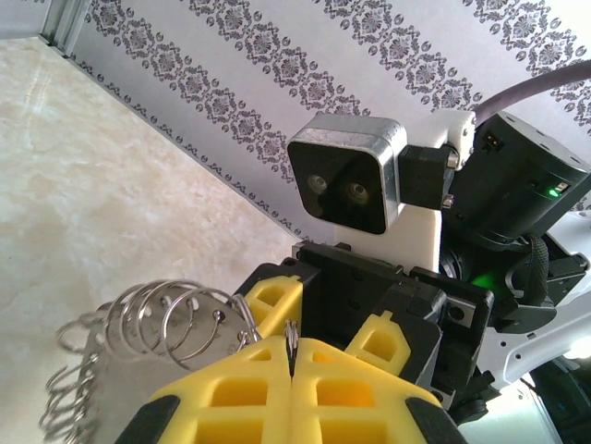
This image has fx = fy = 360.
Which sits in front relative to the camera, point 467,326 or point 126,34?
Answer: point 467,326
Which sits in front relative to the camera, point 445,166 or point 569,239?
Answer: point 445,166
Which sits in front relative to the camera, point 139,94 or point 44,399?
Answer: point 44,399
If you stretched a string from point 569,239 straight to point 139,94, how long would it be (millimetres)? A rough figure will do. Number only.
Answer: 686
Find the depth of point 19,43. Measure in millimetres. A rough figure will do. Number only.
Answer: 530
